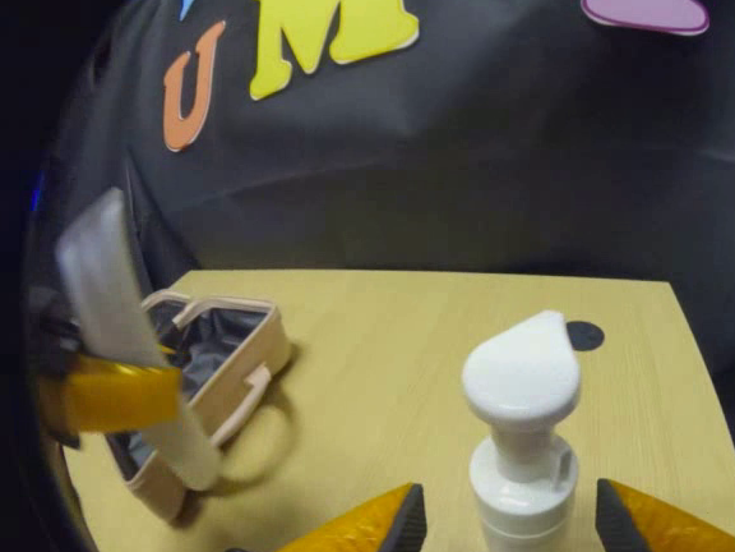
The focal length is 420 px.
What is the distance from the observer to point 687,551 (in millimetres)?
59

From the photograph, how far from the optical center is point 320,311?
62.4cm

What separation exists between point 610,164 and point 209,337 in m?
0.605

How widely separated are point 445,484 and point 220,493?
0.224 m

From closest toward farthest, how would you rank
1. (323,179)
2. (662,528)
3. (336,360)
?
(662,528) → (336,360) → (323,179)

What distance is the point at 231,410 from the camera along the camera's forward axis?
0.407m

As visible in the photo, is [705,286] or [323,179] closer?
[705,286]

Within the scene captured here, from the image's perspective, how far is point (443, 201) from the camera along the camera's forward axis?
2.057ft

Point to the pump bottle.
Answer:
[522, 456]

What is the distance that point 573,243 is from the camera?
568 millimetres

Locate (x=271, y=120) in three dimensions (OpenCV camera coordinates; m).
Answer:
(-0.188, -0.308, 0.684)

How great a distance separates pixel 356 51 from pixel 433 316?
46.9cm

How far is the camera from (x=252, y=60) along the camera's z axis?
641 mm

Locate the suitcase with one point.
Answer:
(222,360)

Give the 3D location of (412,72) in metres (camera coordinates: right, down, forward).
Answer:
(0.039, -0.338, 0.549)

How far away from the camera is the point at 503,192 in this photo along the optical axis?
579mm

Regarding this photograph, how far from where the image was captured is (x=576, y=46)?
17.06 inches

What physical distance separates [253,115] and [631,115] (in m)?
0.604

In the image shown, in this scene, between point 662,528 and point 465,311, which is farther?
point 465,311
